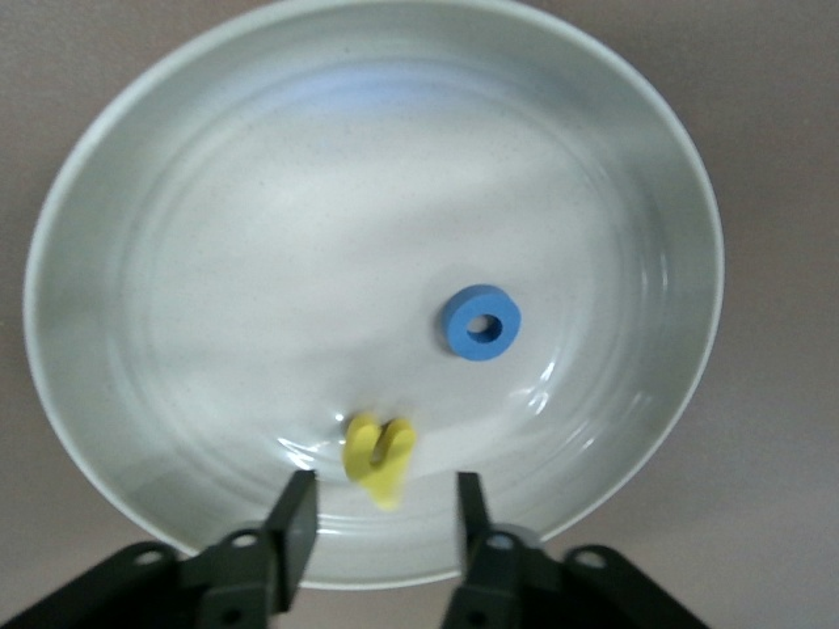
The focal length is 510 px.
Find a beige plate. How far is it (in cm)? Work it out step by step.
Position in the image: (157, 237)
Opposite edges: (24, 294), (721, 294)
Span in the image = 721 - 24 = 697 px
Real span ~ 18.7 cm
Depth = focal length * real span / span in the image = 510 * 18.7 / 697 = 13.7 cm
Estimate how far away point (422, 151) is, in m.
0.142
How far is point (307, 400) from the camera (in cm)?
17.7
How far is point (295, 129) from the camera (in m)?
0.133
